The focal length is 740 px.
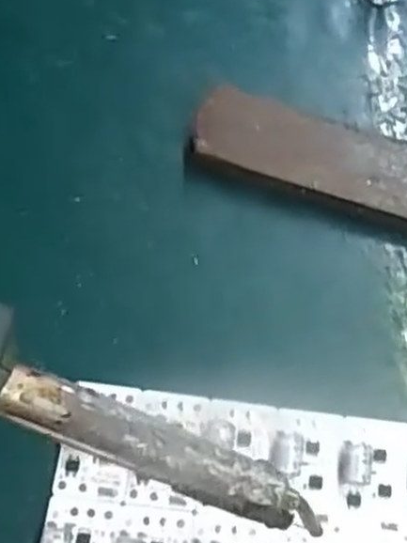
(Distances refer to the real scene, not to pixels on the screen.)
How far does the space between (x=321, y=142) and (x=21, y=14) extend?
0.151 meters

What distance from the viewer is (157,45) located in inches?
13.09

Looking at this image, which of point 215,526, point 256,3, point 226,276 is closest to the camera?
point 215,526

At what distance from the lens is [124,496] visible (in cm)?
27.3

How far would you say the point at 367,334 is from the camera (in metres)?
0.292

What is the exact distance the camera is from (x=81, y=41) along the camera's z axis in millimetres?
332

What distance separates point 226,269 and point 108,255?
0.157 ft

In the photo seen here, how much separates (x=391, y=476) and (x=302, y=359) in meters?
0.054

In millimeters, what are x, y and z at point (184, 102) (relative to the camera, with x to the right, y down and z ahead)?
(-8, -74, 318)

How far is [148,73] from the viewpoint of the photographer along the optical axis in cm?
32.5

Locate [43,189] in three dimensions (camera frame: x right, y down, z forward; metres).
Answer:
(-0.066, -0.034, 0.310)

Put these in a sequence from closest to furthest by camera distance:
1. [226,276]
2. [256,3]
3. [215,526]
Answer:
[215,526]
[226,276]
[256,3]

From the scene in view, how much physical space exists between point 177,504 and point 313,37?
20.5 centimetres

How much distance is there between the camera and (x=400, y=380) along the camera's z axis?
0.941 feet

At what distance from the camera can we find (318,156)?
29.6 centimetres

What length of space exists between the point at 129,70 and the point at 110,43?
0.017 m

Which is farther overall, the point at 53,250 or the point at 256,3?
the point at 256,3

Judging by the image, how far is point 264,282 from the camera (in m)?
0.298

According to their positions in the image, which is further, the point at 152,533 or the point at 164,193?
the point at 164,193

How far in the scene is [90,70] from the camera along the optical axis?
327 millimetres

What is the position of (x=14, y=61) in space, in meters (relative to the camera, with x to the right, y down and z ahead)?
(-0.084, -0.094, 0.330)
